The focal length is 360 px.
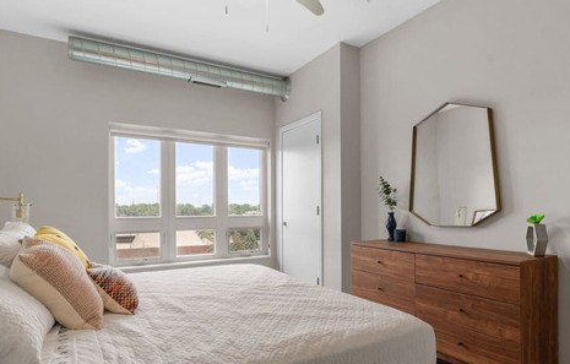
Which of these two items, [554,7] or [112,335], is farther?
[554,7]

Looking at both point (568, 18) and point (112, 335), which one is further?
point (568, 18)

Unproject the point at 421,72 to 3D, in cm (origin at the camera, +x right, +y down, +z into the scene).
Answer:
(118, -94, 303)

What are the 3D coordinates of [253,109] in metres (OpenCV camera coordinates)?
(-0.38, -0.91, 4.63)

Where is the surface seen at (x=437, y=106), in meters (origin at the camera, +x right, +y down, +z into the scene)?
(1.26, -0.62, 2.87)

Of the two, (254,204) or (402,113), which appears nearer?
(402,113)

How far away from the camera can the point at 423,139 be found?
2949 millimetres

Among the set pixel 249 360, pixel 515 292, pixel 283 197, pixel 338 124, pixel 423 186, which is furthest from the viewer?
pixel 283 197

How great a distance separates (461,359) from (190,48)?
368 cm

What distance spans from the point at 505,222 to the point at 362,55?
87.7 inches

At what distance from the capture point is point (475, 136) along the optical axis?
2.51 metres

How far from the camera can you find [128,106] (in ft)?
13.1

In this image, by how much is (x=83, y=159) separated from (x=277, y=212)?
2.19 meters

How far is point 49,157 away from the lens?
3668 mm

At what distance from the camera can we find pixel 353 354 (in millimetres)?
1251

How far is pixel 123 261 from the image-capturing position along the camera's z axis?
13.3ft

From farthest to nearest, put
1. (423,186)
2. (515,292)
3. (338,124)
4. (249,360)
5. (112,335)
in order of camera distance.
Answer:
(338,124) → (423,186) → (515,292) → (112,335) → (249,360)

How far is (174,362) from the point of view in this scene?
1117 millimetres

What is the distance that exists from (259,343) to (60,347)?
649mm

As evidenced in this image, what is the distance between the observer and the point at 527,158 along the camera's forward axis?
7.22ft

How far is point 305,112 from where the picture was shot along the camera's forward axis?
414cm

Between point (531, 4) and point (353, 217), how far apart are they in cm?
223

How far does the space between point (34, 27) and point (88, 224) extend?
6.10ft
